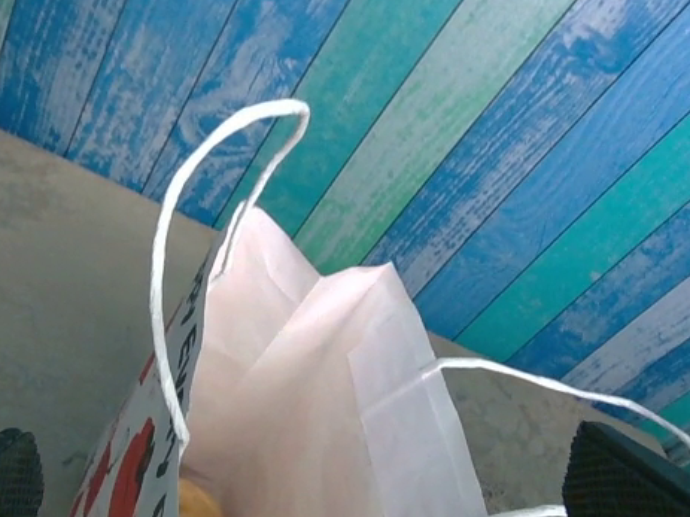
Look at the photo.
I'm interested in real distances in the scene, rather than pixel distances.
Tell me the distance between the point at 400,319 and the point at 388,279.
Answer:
0.025 m.
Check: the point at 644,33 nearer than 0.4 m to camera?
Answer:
No.
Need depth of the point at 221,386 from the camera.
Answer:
0.334 m.
